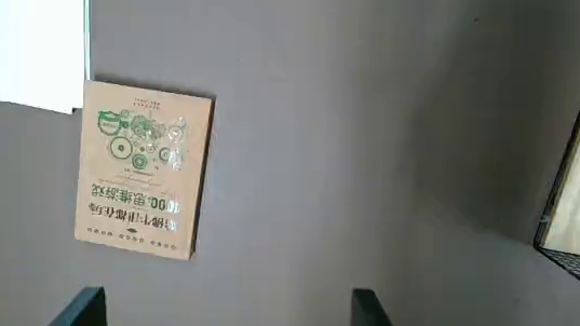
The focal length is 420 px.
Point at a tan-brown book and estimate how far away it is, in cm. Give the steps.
Pixel: (145, 137)
Opposite edges: (128, 249), (149, 90)
Apparent size = √((149 - 128)² + (249 - 90)²) = 160 px
Actual size ≈ 22.9 cm
Distance from the camera = focal length × actual size / apparent size = 420 × 22.9 / 160 = 60.1 cm
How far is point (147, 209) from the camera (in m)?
0.588
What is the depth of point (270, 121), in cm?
56.1
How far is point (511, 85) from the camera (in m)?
0.528
